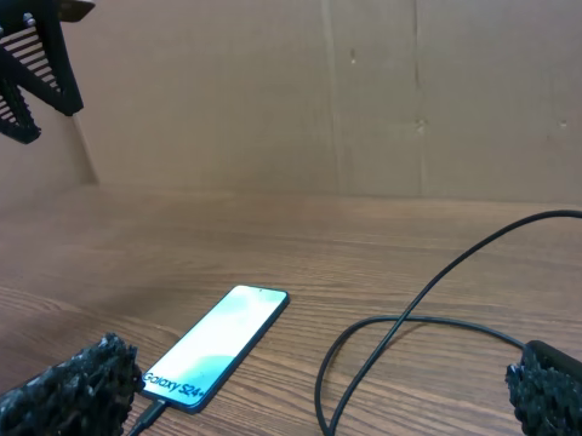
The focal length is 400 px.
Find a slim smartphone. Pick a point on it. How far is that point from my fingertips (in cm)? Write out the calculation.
Where the fingertips would meet: at (329, 360), depth ≈ 9.5 cm
Slim smartphone: at (186, 377), depth ≈ 34.2 cm
Ahead = object depth − fingertip depth = 34.2 − 9.5 = 24.7 cm
Right of the fingertips ≈ -12.6 cm
Down from the fingertips ≈ 10.6 cm
Distance = √(ahead² + right² + down²) = √(24.7² + (-12.6)² + 10.6²) = 29.7 cm
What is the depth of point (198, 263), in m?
0.547
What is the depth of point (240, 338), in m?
0.378
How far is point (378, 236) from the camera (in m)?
0.546
